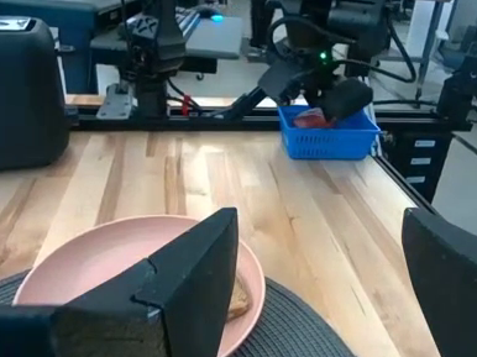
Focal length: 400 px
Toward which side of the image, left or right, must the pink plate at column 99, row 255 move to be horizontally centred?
right

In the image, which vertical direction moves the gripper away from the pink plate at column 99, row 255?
up

